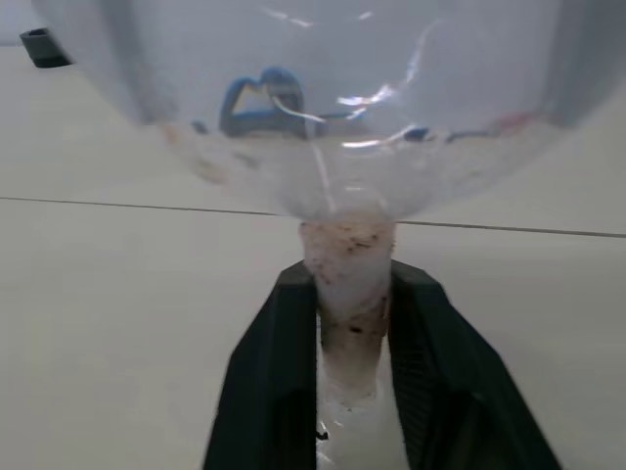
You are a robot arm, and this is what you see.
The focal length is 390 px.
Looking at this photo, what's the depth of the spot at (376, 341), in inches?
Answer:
roughly 3.4 in
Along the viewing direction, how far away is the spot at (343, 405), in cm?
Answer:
roughly 10.2 cm
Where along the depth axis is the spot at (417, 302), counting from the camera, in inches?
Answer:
roughly 2.8 in
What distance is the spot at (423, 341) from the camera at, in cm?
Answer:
roughly 6.5 cm
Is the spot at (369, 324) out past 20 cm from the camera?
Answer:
no
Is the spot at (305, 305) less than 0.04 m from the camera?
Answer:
no
